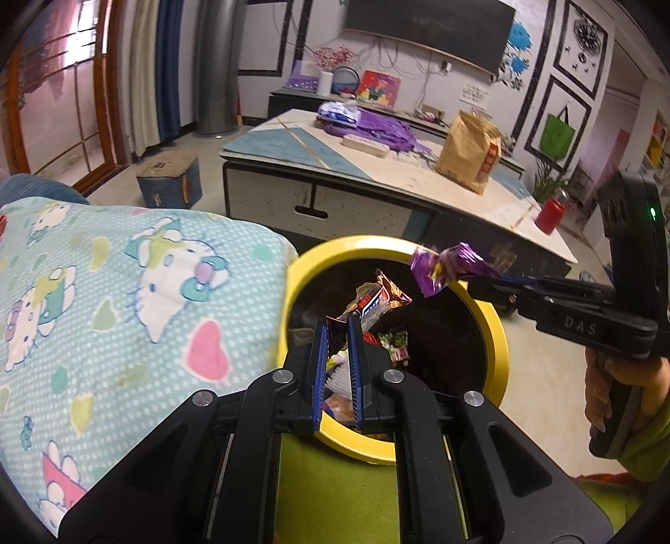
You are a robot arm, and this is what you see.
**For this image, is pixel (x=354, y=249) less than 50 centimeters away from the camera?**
Yep.

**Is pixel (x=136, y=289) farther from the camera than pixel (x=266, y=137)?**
Nope.

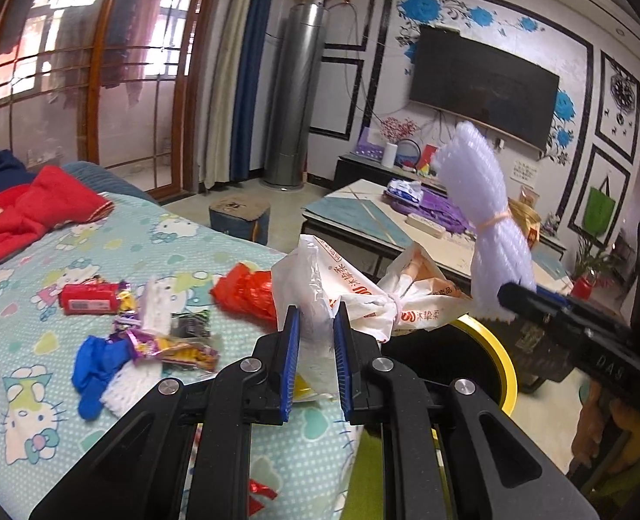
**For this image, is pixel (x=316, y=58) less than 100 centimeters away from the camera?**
Nope.

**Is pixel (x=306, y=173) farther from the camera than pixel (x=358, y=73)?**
Yep.

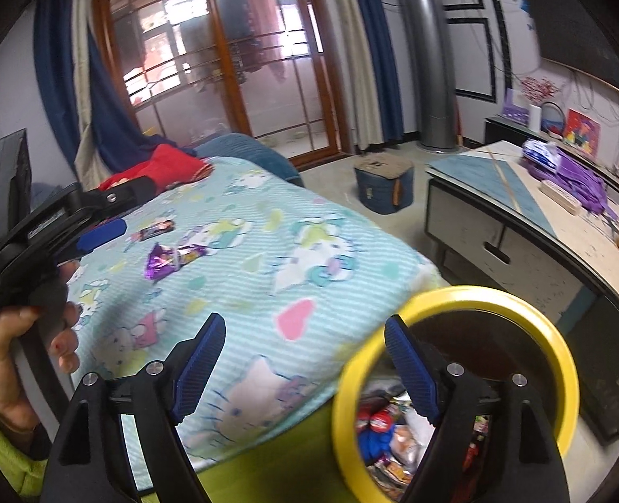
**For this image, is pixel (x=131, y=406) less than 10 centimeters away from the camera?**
Yep.

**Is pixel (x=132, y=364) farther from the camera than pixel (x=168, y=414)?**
Yep.

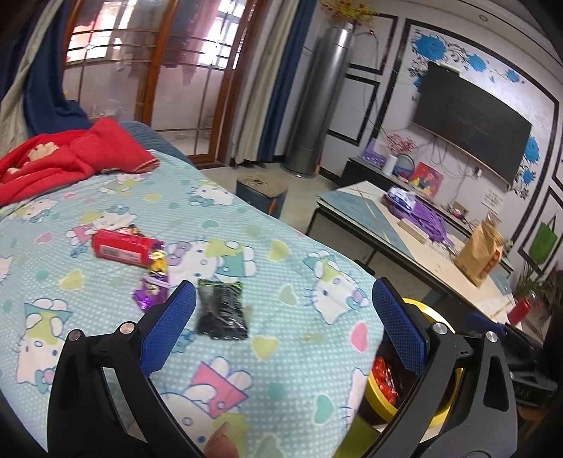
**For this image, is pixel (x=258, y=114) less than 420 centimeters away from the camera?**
Yep.

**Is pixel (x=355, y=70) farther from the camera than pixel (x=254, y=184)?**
Yep.

